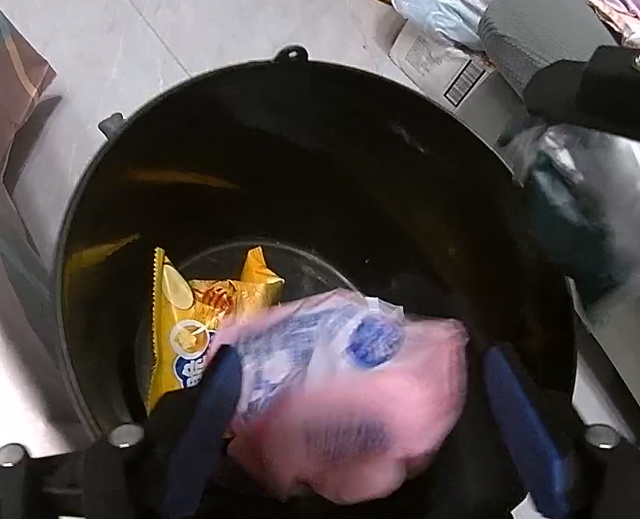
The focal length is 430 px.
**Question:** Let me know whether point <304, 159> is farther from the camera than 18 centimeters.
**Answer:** yes

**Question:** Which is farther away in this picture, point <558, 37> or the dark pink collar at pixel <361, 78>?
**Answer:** not in this picture

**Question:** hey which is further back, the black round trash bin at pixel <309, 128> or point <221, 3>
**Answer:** point <221, 3>

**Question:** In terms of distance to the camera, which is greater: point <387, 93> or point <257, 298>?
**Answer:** point <257, 298>

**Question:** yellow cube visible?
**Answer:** no

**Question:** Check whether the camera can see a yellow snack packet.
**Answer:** yes

